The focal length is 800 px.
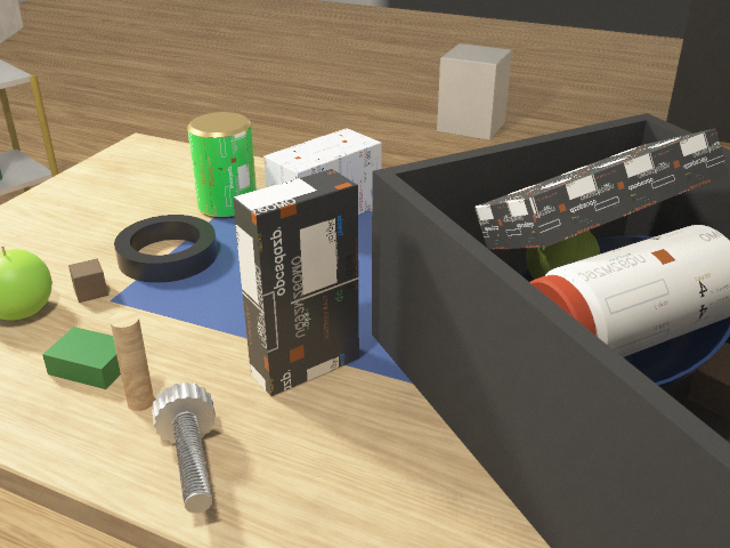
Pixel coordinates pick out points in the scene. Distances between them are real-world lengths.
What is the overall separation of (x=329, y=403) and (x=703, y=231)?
325 millimetres

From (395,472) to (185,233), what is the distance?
0.43m

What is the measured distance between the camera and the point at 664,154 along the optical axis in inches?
23.96

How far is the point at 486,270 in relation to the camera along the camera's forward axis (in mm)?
539

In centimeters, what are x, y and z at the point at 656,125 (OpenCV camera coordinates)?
(27.5, -14.0, 75.5)

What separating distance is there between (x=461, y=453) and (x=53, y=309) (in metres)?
0.44

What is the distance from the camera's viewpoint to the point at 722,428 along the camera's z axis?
64.5 cm

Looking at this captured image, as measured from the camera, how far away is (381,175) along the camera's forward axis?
0.66 m

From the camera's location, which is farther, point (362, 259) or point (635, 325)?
point (362, 259)

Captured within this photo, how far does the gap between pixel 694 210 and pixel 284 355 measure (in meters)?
0.40

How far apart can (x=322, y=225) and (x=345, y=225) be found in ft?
0.07

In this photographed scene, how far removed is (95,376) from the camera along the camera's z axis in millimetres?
686

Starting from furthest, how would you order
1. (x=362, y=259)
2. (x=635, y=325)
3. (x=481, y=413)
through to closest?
(x=362, y=259), (x=481, y=413), (x=635, y=325)

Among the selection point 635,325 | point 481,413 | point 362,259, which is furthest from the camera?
point 362,259

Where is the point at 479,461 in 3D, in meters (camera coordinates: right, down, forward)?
(0.088, 0.145, 0.616)

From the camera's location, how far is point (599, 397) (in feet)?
1.51

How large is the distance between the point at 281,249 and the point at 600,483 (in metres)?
0.29

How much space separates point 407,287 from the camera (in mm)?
660

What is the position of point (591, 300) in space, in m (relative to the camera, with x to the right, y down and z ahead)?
(0.152, 0.018, 0.537)

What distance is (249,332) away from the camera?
678 millimetres

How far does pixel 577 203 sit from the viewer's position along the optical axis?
58.5cm
